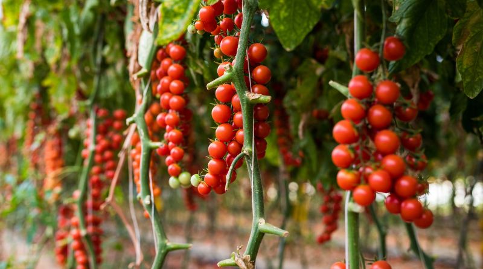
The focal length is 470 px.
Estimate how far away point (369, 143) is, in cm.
58.6
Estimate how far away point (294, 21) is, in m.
0.649
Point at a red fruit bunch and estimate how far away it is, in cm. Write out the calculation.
Pixel: (381, 144)
Edges: (361, 50), (404, 220)
Apparent size = sqrt((404 - 361)^2 + (220 - 50)^2) = 175 px
Actual size: about 21.0 cm
Distance = focal length * actual size / apparent size = 470 * 21.0 / 175 = 56.4 cm
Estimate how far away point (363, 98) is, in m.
0.567
